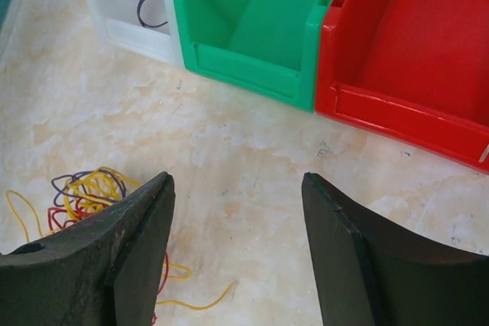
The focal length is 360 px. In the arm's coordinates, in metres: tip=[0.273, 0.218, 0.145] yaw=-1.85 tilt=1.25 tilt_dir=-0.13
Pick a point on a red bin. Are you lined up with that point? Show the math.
Red bin: at (457, 41)
Where the gripper would land if it went straight down: (316, 214)
Error right in the picture ≈ 0.111 m
Error up in the picture ≈ 0.112 m
Picture right, in the arm's axes = (cos(yaw), sin(yaw)) = (cos(-1.85), sin(-1.85)) = (-0.276, -0.961)
Picture up, in the arm's axes = (-sin(yaw), cos(yaw)) = (0.961, -0.276)
Move = error right × picture right + error up × picture up = 0.111 × (-0.276, -0.961) + 0.112 × (0.961, -0.276) = (0.077, -0.138) m
New position = tip + move = (0.273, 0.218) + (0.077, -0.138) = (0.350, 0.080) m
Distance to move = √(0.077² + (-0.138)²) = 0.158 m
Lined up (within 0.02 m)? 0.158 ≥ 0.02, so no
